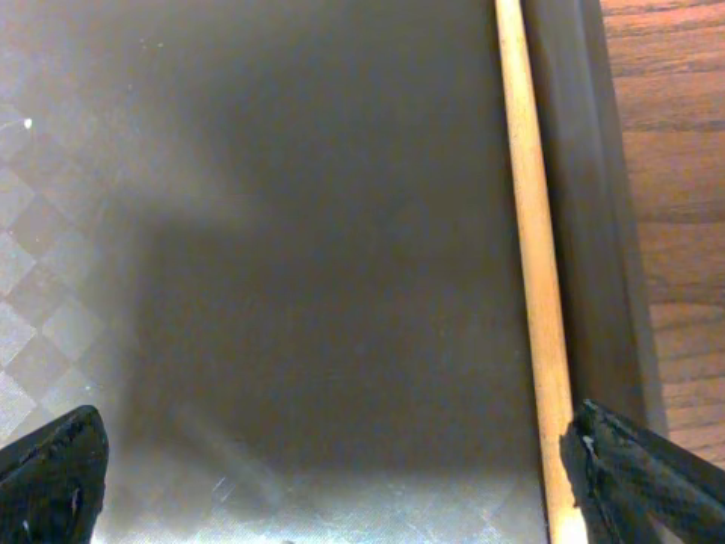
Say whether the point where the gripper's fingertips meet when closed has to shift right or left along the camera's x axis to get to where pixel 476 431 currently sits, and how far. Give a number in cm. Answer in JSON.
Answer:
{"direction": "right", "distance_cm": 3.4}

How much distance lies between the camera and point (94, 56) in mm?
127

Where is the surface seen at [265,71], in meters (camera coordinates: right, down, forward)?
(-0.026, -0.053, 0.129)

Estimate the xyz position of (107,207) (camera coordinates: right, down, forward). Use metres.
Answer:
(-0.066, -0.017, 0.122)

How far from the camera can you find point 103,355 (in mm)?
117

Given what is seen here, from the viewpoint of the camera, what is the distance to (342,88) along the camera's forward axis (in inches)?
5.08

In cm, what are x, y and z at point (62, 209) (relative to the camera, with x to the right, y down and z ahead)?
(-7.8, -1.6, 12.1)

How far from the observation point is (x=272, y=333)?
0.393 ft

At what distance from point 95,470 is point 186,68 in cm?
10.0

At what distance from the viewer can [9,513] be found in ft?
0.203

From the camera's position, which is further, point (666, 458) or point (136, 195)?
point (136, 195)

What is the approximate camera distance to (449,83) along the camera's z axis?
0.130m

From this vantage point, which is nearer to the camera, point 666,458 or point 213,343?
point 666,458

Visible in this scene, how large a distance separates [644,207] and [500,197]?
38 millimetres

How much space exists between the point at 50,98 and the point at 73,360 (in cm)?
7.0

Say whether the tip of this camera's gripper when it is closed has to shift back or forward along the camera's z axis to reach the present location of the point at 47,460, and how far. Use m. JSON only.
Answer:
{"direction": "back", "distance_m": 0.024}

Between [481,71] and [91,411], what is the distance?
12.2 cm

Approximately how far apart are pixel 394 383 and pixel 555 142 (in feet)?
0.238

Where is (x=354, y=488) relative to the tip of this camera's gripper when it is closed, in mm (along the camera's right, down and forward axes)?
(5, 17, 22)

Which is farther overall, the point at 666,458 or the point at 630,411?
the point at 630,411

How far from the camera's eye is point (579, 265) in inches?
4.90

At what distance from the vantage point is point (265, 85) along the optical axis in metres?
0.128

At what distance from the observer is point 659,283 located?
129 millimetres

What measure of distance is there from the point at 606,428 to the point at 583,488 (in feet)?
0.044

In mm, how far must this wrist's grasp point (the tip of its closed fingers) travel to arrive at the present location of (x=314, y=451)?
24
